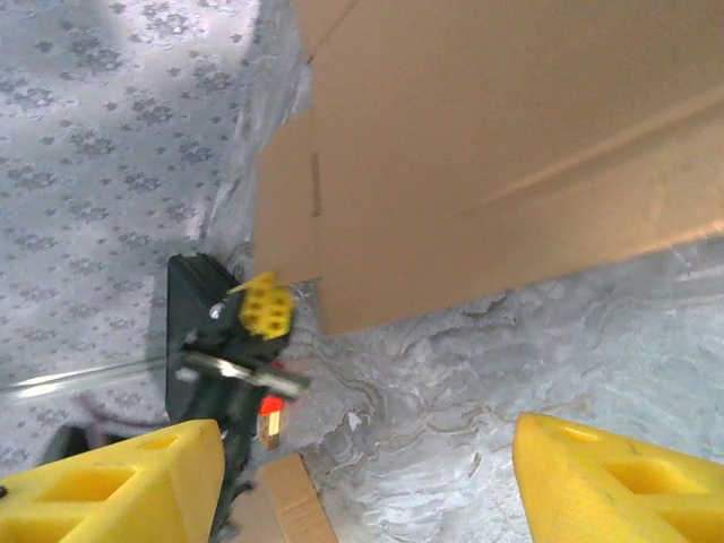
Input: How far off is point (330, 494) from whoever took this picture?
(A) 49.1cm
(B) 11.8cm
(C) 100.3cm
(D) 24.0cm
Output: A
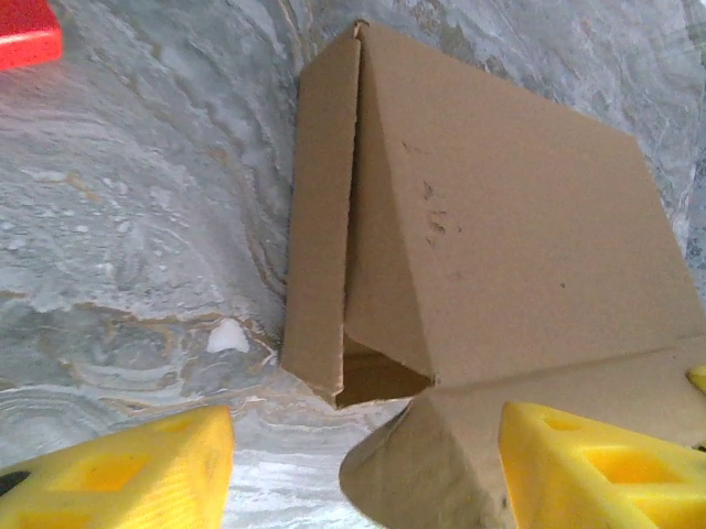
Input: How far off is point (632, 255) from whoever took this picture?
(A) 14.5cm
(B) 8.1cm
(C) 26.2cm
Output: C
